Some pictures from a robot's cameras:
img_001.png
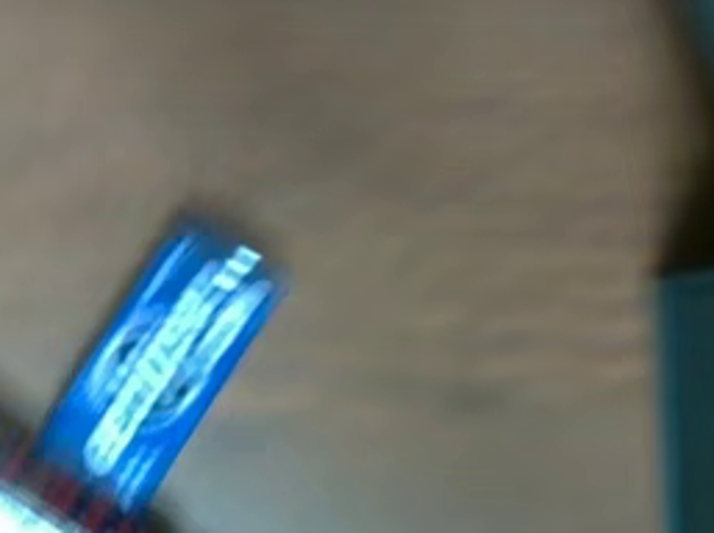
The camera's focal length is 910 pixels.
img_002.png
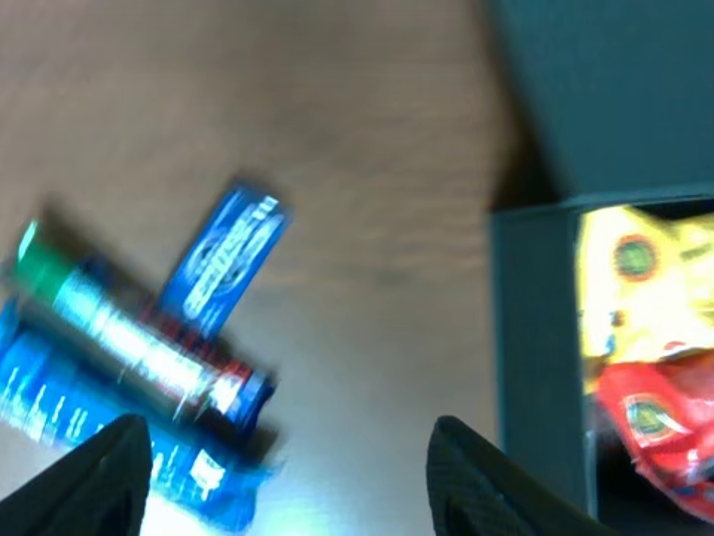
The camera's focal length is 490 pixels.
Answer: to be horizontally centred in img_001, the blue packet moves right.
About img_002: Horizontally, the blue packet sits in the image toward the left.
